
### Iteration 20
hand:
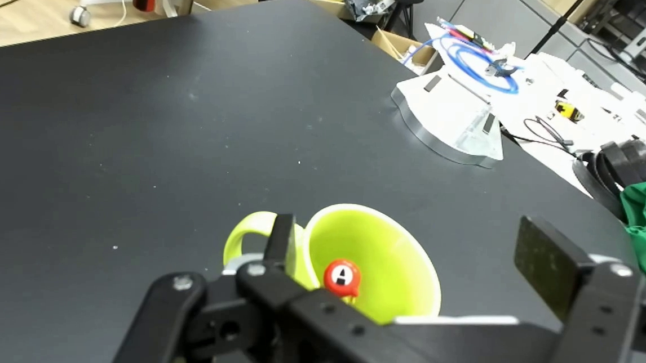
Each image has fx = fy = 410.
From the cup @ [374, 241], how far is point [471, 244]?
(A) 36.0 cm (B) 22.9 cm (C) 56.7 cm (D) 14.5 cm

B

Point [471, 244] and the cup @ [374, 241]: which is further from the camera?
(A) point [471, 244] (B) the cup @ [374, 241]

A

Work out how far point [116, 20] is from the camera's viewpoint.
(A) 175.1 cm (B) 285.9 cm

A

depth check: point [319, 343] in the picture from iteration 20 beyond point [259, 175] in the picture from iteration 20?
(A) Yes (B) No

B


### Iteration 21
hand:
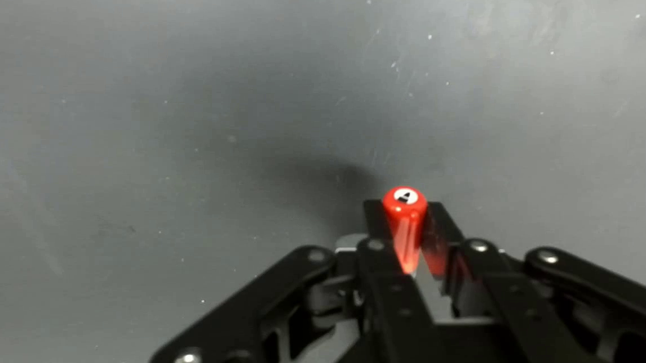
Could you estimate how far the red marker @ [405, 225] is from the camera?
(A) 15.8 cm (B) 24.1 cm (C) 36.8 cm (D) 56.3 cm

A

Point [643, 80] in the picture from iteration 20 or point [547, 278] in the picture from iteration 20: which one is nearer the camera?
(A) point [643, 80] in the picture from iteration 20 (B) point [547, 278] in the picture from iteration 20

B

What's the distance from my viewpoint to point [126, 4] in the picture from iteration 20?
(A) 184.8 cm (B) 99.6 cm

A

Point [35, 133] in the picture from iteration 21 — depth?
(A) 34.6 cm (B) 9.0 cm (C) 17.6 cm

C

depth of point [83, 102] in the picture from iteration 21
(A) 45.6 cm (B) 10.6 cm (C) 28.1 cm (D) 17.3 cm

D

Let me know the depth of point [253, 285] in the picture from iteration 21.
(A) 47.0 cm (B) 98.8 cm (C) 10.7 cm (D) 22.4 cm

C

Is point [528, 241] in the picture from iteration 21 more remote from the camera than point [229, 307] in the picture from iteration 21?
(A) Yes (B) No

A

